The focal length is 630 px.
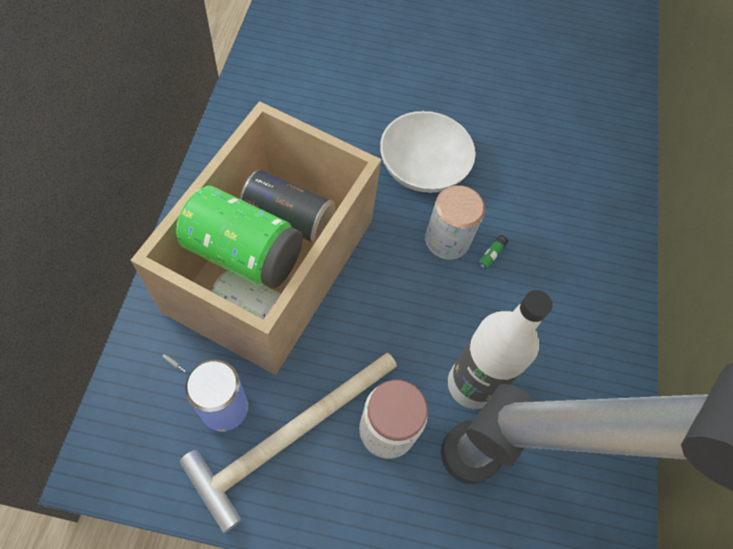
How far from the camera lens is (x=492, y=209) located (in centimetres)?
106.2

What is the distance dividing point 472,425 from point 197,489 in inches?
14.76

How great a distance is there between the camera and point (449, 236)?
0.946m

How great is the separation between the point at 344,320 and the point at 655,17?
940 millimetres

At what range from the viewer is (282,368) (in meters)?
0.914

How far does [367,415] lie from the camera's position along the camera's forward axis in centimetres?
78.5

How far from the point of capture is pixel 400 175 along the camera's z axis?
42.08 inches

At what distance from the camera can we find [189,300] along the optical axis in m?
0.806

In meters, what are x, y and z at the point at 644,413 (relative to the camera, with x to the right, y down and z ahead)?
(0.217, 0.108, 0.489)

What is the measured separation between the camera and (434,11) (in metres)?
1.260

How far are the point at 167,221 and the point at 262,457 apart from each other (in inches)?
13.17

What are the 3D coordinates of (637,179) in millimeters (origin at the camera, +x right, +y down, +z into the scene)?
(480, -168, 1112)

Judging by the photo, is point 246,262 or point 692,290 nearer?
point 246,262

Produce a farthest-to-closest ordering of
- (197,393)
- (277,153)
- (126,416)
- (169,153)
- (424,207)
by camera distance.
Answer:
1. (169,153)
2. (424,207)
3. (277,153)
4. (126,416)
5. (197,393)

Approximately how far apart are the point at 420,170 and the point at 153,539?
118.8 cm

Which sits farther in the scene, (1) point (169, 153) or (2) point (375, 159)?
(1) point (169, 153)

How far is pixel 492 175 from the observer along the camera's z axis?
1.093m
